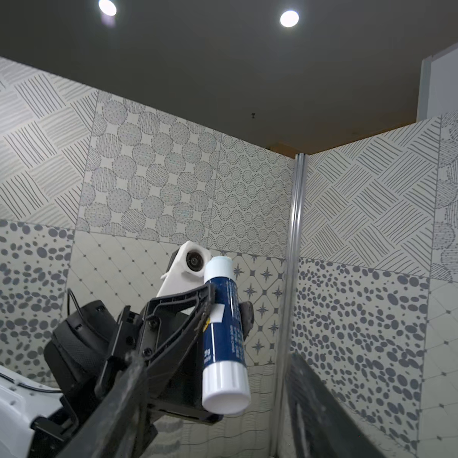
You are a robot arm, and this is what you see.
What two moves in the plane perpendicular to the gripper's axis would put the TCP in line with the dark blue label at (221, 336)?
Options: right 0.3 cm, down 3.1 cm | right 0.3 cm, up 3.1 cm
right 0.3 cm, down 3.1 cm
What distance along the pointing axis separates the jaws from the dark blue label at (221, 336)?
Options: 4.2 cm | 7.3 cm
4.2 cm
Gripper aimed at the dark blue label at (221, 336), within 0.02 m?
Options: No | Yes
No
